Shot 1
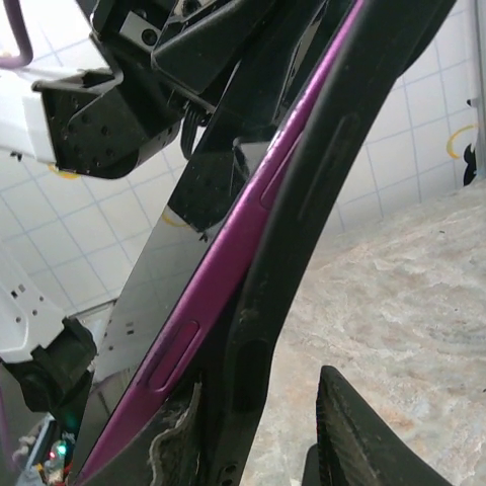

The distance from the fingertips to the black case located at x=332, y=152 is 5.8 cm.
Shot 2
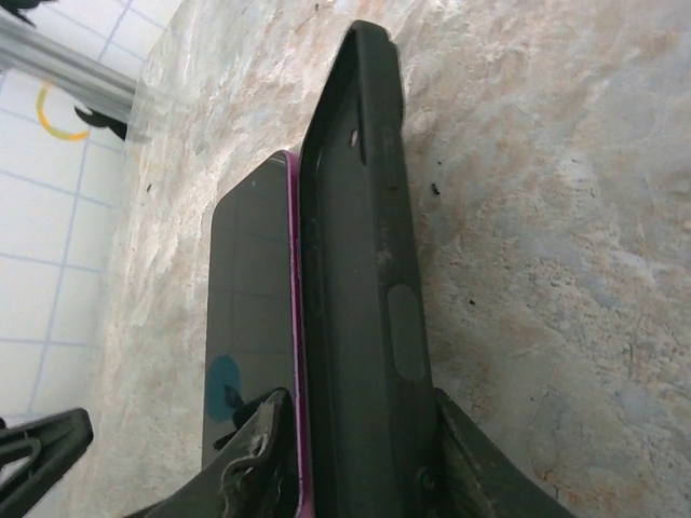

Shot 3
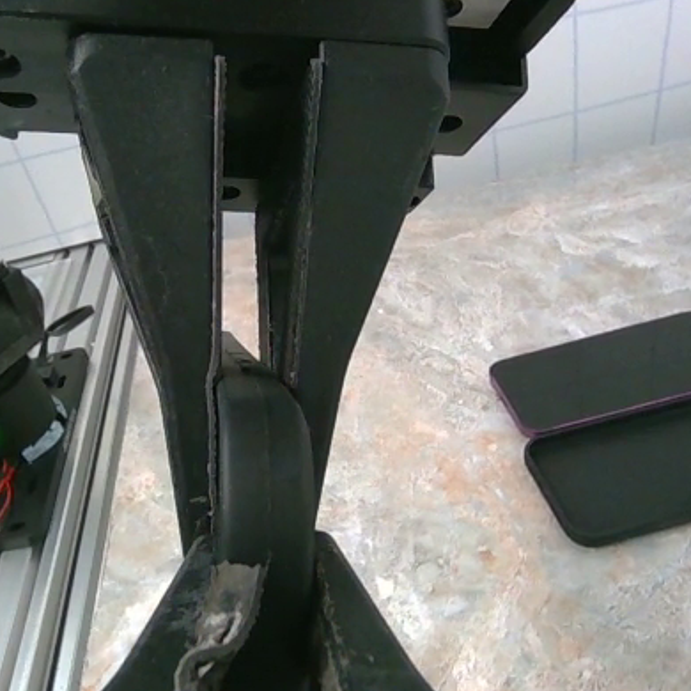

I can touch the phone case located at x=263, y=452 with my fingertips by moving 0.1 cm left, 2.1 cm up and 0.1 cm back.
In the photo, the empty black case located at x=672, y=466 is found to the right of the gripper.
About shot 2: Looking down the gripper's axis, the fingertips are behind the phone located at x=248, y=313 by 7.7 cm.
